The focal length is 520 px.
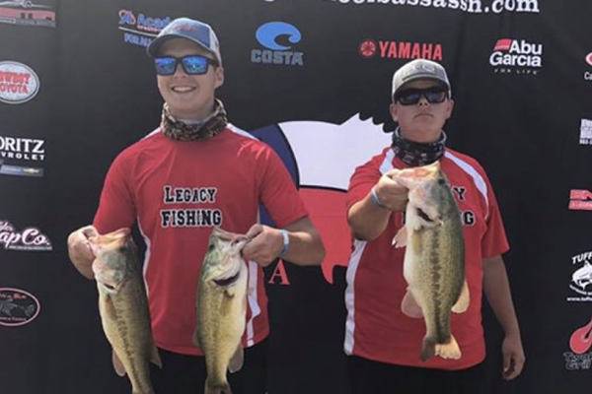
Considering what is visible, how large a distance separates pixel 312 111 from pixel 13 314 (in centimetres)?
206

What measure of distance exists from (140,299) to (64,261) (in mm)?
1608

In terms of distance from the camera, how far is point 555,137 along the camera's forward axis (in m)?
3.03

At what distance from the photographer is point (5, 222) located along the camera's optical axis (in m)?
2.90

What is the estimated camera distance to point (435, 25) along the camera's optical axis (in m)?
2.95

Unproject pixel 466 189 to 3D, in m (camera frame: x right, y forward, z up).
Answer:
(0.67, 2.06, 0.03)

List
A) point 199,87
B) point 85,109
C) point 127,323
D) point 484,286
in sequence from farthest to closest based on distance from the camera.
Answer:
point 85,109 > point 484,286 > point 199,87 > point 127,323

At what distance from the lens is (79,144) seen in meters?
2.93

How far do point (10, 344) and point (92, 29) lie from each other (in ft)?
6.08

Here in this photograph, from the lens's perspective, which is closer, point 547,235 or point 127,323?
point 127,323

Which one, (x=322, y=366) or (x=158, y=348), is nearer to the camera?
(x=158, y=348)

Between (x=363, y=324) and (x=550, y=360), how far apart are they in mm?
1709

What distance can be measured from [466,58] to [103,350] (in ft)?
8.87

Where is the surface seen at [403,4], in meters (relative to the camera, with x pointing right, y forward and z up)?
(0.60, 2.93, 1.09)

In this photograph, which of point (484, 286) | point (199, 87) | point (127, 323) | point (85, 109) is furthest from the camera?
point (85, 109)

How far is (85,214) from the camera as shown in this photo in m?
2.96

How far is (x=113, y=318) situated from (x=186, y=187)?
1.80 ft

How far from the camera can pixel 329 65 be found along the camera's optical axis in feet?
9.71

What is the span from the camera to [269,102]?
9.77ft

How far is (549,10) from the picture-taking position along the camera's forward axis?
296 centimetres

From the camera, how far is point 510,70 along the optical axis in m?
2.98

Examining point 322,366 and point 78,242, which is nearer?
point 78,242

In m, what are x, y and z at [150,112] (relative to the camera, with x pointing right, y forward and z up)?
(-0.83, 2.94, 0.48)
